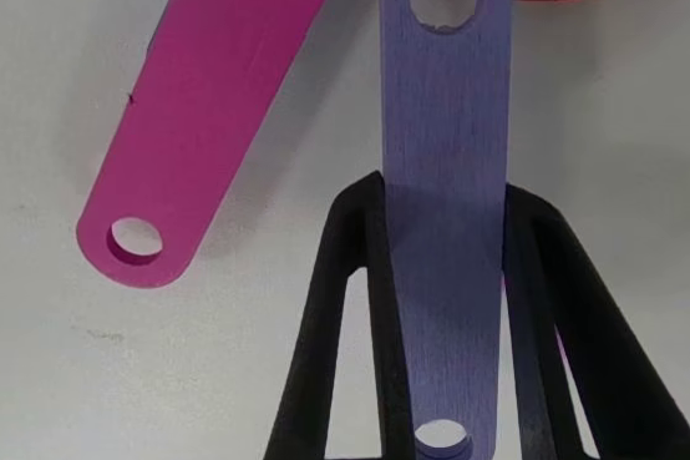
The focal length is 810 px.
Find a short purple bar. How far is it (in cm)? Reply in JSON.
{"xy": [446, 168], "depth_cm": 11.5}
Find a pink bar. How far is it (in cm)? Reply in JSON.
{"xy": [245, 20], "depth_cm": 11.8}
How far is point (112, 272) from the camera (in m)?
0.141
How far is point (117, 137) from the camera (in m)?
0.128
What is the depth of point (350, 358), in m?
0.164
